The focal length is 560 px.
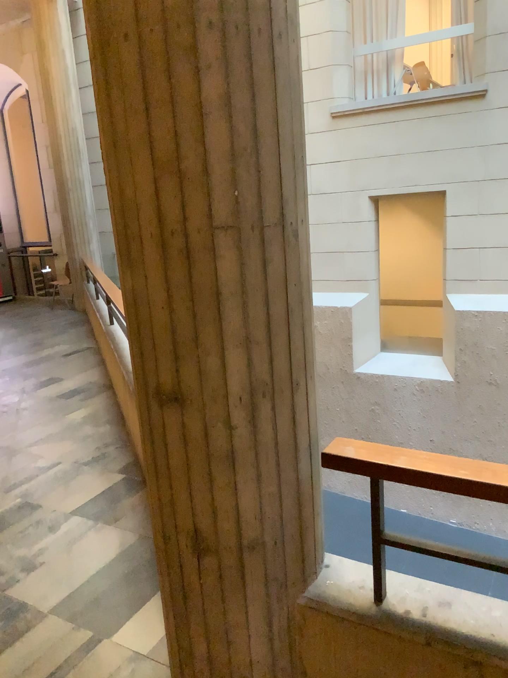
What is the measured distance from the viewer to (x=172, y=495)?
5.08 feet

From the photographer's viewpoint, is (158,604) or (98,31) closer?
(98,31)

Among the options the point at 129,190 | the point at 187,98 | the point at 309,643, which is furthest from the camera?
the point at 309,643

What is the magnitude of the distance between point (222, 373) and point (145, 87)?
70 cm

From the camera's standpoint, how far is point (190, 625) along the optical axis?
1658 mm

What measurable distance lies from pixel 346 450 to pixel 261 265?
0.55m

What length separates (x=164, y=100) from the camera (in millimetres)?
1279

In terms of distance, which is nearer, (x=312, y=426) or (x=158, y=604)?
(x=312, y=426)

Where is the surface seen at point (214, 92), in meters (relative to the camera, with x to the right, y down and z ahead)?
(-0.09, -0.54, 1.27)

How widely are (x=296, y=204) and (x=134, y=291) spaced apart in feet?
1.57

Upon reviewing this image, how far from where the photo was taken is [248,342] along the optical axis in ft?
4.66

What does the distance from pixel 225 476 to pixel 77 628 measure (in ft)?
4.08

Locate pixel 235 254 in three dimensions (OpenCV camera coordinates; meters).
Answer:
(-0.04, -0.19, 1.36)

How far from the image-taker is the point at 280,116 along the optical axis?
4.50 ft

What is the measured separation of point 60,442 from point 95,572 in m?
1.66

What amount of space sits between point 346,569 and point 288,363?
71cm

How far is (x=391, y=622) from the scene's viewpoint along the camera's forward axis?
151 centimetres

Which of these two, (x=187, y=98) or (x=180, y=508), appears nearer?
(x=187, y=98)

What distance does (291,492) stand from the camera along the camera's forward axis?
156 centimetres

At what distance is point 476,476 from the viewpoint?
134 cm

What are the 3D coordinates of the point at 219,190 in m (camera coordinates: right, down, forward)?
(-0.08, -0.33, 1.32)

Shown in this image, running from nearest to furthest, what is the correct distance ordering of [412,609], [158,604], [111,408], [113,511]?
1. [412,609]
2. [158,604]
3. [113,511]
4. [111,408]

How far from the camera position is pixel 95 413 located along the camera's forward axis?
4520 millimetres
